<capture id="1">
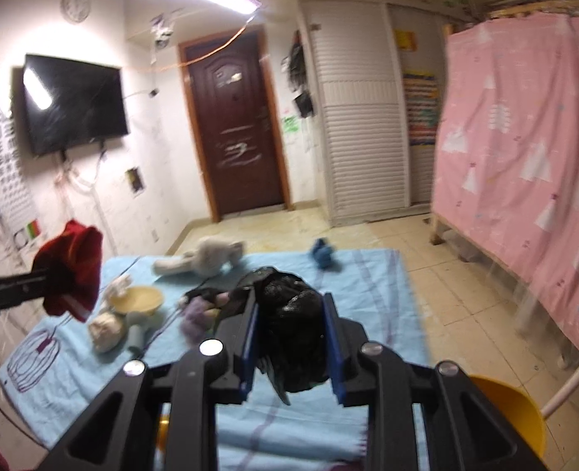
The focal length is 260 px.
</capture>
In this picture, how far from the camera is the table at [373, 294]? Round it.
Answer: roughly 11 inches
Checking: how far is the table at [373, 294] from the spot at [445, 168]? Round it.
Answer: roughly 60 inches
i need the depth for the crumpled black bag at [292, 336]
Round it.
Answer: roughly 4 inches
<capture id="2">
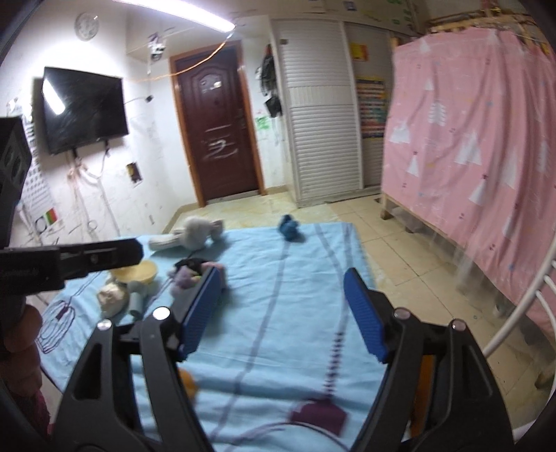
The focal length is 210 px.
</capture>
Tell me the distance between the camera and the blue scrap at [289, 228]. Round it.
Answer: roughly 13 inches
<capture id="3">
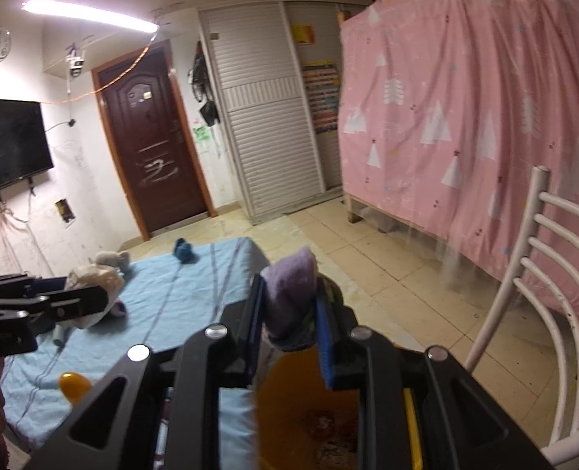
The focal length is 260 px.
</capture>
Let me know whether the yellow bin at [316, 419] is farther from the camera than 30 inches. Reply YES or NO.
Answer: NO
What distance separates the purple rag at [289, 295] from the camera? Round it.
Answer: roughly 4 inches
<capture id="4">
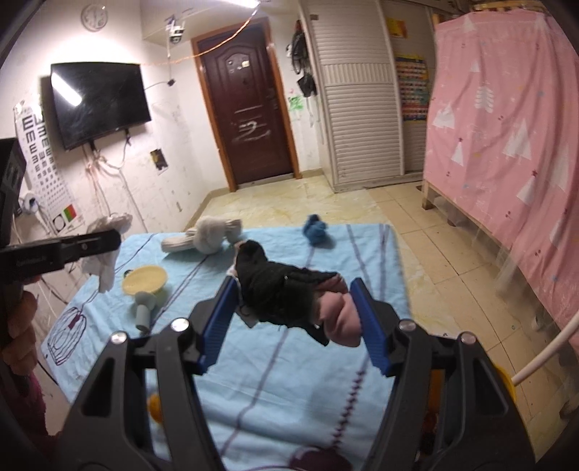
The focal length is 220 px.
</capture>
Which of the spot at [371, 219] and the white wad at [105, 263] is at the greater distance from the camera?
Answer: the spot at [371, 219]
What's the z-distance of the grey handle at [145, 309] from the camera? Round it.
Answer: roughly 9 inches
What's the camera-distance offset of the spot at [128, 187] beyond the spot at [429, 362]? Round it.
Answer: roughly 46 inches
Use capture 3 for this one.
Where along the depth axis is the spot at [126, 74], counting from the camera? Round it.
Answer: roughly 73 inches
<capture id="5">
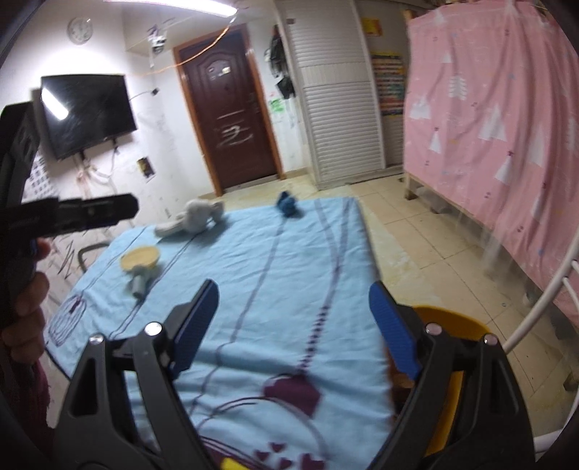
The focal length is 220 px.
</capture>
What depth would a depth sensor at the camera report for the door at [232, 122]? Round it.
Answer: roughly 93 inches
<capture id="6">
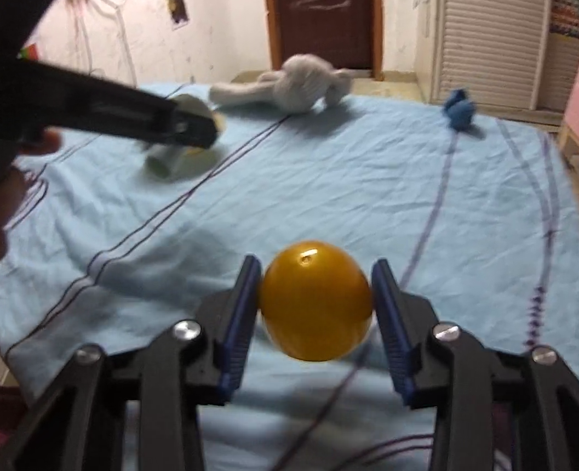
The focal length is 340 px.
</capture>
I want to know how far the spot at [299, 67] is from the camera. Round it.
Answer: roughly 11 inches
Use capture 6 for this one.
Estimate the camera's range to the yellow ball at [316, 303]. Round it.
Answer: roughly 4 inches
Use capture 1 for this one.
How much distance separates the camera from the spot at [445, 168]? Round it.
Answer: roughly 55 inches
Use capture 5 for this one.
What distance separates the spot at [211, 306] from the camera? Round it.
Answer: roughly 4 inches
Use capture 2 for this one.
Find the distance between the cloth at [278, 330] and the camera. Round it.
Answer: roughly 8 inches
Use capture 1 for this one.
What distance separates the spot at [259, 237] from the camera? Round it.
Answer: roughly 89 inches
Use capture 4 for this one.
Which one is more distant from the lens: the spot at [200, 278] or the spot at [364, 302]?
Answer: the spot at [200, 278]
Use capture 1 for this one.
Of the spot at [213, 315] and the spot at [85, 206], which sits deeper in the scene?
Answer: the spot at [85, 206]
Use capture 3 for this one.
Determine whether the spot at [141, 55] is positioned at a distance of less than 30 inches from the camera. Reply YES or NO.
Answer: NO
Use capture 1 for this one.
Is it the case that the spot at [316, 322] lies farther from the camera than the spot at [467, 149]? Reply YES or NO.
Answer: NO
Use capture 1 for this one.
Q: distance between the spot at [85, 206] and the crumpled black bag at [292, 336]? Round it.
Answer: roughly 60 inches
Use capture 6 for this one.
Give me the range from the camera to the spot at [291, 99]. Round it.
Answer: roughly 12 inches
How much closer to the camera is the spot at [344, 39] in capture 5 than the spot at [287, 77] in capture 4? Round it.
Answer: 23 inches
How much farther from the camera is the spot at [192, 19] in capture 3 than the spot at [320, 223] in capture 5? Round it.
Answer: 50 inches
